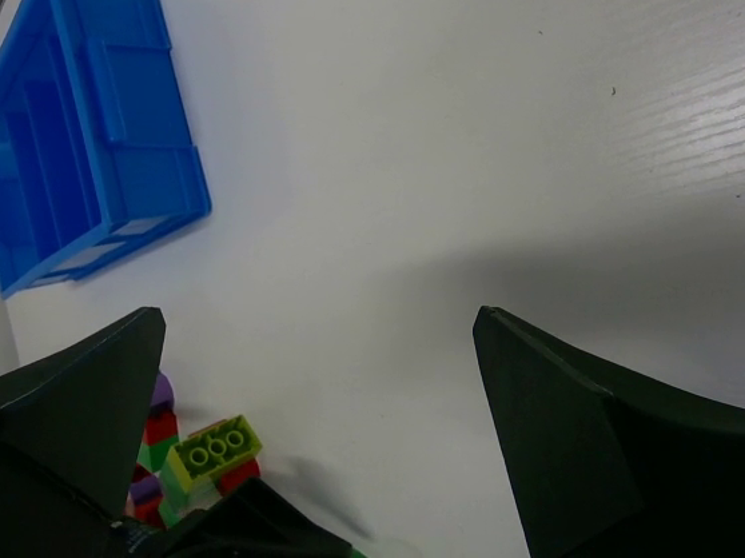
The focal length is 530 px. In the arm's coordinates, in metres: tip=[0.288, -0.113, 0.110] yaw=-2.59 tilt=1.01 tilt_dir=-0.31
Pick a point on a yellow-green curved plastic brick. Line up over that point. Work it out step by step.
Yellow-green curved plastic brick: pixel (230, 443)
Spot straight below the gripper: (520, 259)
Gap right in the image: about -0.213 m
Gap up in the image: about -0.168 m
Image right, in the arm's axes = (cos(yaw), sin(yaw)) = (cos(-2.59), sin(-2.59)) = (-0.852, -0.524)
Image up, in the arm's axes = (-sin(yaw), cos(yaw)) = (0.524, -0.852)
Move = gap right * image right + gap up * image up = -0.213 * (-0.852, -0.524) + (-0.168) * (0.524, -0.852) = (0.093, 0.255) m
Goal = tip + move = (0.288, -0.113) + (0.093, 0.255) = (0.381, 0.142) m
Distance to move = sqrt(0.093^2 + 0.255^2) = 0.271 m
Lined up before the move (within 0.02 m)? 0.271 >= 0.02, so no
